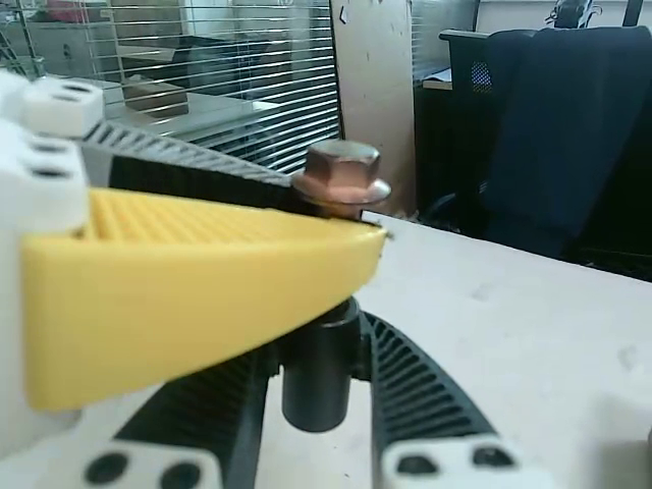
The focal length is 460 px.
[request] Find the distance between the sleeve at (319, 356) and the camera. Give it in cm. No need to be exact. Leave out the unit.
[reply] 12
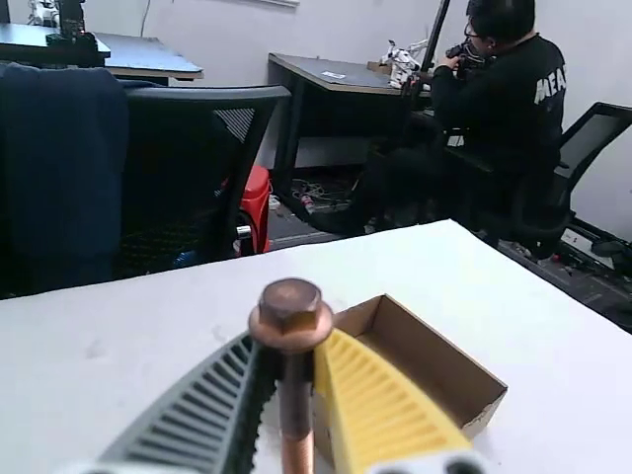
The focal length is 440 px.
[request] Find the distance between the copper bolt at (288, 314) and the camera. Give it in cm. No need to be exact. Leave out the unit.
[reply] 11
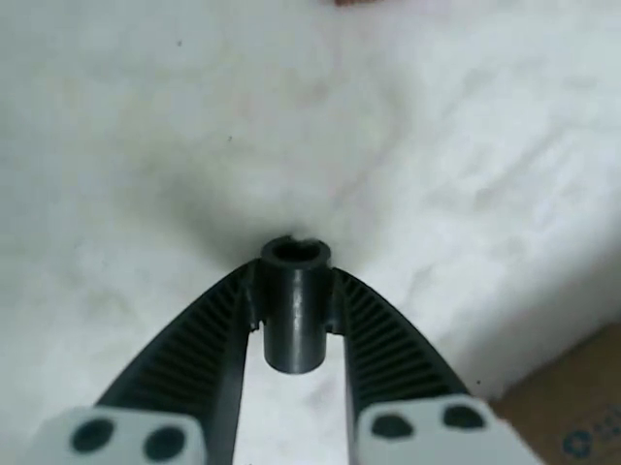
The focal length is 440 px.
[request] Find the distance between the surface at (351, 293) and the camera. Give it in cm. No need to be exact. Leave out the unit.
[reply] 12
